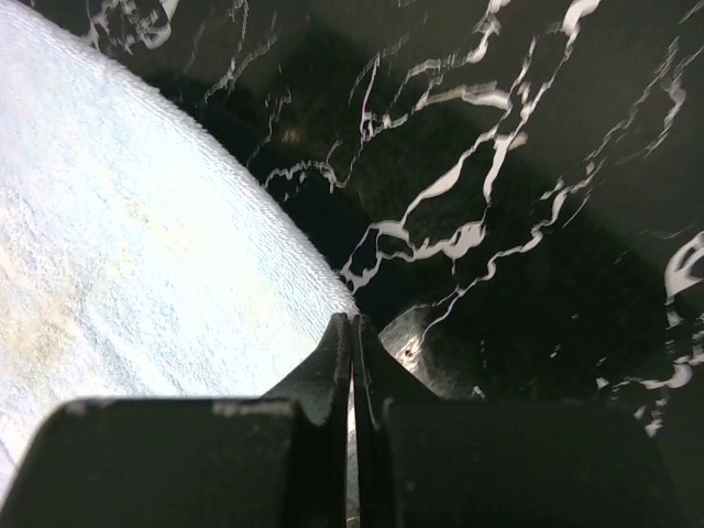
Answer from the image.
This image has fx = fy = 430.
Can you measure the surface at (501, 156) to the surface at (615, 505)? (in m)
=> About 0.184 m.
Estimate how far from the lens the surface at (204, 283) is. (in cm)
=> About 22.6 cm.
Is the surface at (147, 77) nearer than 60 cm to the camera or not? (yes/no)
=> Yes.
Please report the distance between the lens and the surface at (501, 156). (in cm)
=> About 19.4 cm.
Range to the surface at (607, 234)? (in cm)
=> About 18.1 cm.
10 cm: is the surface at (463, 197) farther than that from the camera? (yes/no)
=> Yes.
